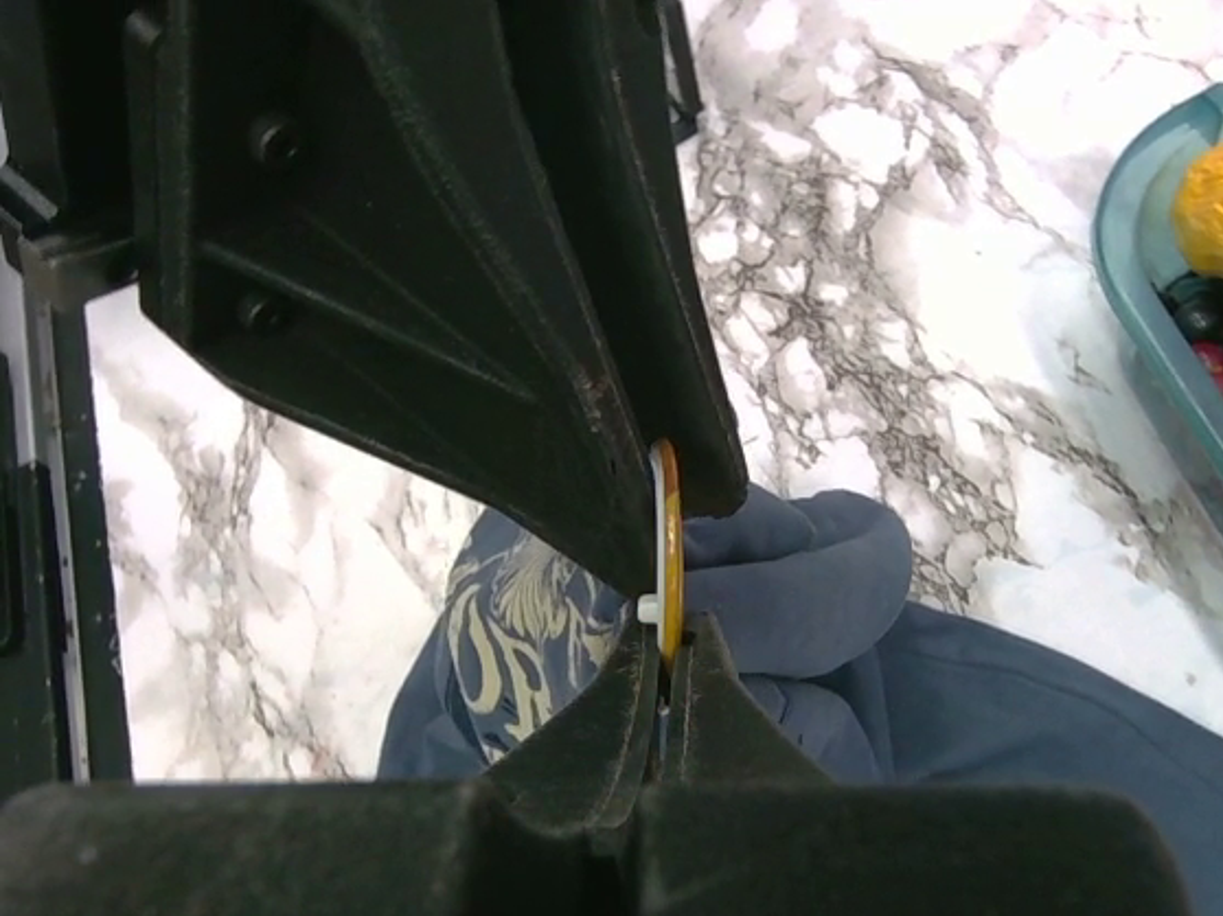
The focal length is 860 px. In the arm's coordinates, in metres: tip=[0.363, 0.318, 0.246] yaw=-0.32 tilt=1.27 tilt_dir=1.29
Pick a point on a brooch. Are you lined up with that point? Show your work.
Brooch: at (667, 537)
Where the gripper would land, going straight down: (672, 633)
Offset right in the picture ≈ 0.004 m
Offset up in the picture ≈ 0.008 m
Picture right, in the arm's axes = (cos(yaw), sin(yaw)) = (cos(-0.32), sin(-0.32)) = (0.949, -0.315)
Picture up, in the arm's axes = (-sin(yaw), cos(yaw)) = (0.315, 0.949)
Move = offset right · picture right + offset up · picture up = 0.004 · (0.949, -0.315) + 0.008 · (0.315, 0.949) = (0.006, 0.006) m
Goal = tip + move = (0.363, 0.318) + (0.006, 0.006) = (0.369, 0.324) m
Length of the move = √(0.006² + 0.006²) = 0.008 m
Lined up (within 0.02 m)? 0.008 < 0.02, so yes
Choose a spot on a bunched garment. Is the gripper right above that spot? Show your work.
Bunched garment: at (1031, 757)
Where the gripper would land, going straight down: (672, 633)
Offset right in the picture ≈ 0.101 m
Offset up in the picture ≈ 0.003 m
Picture right, in the arm's axes = (cos(yaw), sin(yaw)) = (cos(-0.32), sin(-0.32)) = (0.949, -0.315)
Picture up, in the arm's axes = (-sin(yaw), cos(yaw)) = (0.315, 0.949)
Move = offset right · picture right + offset up · picture up = 0.101 · (0.949, -0.315) + 0.003 · (0.315, 0.949) = (0.097, -0.029) m
Goal = tip + move = (0.363, 0.318) + (0.097, -0.029) = (0.460, 0.289) m
Length of the move = √(0.097² + (-0.029)²) = 0.101 m
Lined up (within 0.02 m)? 0.101 ≥ 0.02, so no
